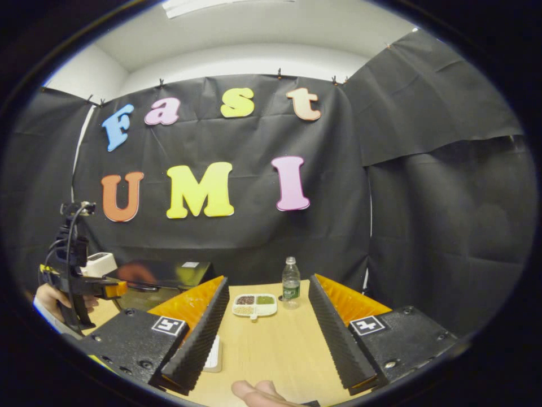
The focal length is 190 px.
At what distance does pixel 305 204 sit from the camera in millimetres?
892

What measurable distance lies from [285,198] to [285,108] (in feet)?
1.929

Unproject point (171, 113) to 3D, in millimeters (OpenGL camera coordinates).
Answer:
(-576, 603, -826)

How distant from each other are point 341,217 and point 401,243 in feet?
1.171

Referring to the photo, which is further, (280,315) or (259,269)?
(259,269)

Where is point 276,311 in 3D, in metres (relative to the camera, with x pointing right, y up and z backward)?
(0.025, -0.418, -0.523)

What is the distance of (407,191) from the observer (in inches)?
24.71

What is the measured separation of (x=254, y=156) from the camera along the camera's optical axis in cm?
89.1

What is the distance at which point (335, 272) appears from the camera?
2.895 feet

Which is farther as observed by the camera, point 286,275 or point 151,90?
point 151,90

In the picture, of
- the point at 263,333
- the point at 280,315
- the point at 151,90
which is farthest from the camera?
the point at 151,90

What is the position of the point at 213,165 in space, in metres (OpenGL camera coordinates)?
(-0.292, 0.221, -0.870)

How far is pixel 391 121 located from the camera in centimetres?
63.5

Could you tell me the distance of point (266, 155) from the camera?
2.935 ft

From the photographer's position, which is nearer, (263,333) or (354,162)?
(263,333)

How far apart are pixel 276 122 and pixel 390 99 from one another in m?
0.636

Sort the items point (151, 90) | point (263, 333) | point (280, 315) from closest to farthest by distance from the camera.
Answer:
point (263, 333) → point (280, 315) → point (151, 90)

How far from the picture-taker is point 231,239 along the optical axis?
854 millimetres

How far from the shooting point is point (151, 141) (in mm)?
818

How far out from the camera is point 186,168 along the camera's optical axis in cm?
85.0

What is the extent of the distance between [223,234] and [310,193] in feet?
1.608

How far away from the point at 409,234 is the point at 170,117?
1404 millimetres

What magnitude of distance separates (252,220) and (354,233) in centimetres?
54.3
